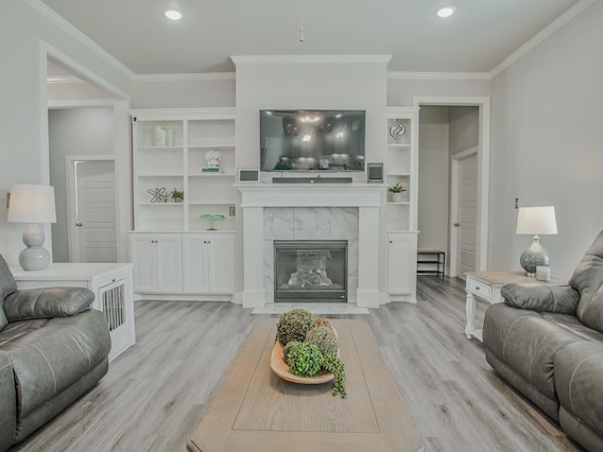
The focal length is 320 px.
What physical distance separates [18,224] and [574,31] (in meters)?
5.17

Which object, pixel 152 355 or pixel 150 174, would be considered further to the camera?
pixel 150 174

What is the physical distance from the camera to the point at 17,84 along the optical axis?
109 inches

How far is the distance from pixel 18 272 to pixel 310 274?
277cm

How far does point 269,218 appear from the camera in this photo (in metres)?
3.97

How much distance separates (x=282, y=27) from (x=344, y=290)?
2.99 metres

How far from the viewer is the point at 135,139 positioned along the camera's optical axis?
4315 millimetres

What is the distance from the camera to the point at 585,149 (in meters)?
2.77

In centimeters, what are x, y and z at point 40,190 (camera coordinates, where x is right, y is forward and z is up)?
(-197, 250, 27)

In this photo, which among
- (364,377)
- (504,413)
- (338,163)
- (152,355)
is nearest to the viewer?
(364,377)

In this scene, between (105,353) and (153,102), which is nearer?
(105,353)

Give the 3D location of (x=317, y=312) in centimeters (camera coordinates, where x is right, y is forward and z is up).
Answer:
(19, 368, -99)

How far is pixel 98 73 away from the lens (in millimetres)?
3805

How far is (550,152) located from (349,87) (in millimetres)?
2273

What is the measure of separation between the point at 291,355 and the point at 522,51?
13.9 feet

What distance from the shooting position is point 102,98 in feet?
14.4

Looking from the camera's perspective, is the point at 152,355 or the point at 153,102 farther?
the point at 153,102

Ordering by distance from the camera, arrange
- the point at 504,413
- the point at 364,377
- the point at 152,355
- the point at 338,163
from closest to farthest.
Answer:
the point at 364,377 → the point at 504,413 → the point at 152,355 → the point at 338,163

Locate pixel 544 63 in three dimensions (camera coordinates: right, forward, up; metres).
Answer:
(2.53, 3.30, 1.70)

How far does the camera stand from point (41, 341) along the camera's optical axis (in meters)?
1.72

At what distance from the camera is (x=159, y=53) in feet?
12.6

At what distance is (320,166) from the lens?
391 centimetres

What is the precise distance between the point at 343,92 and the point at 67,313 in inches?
138
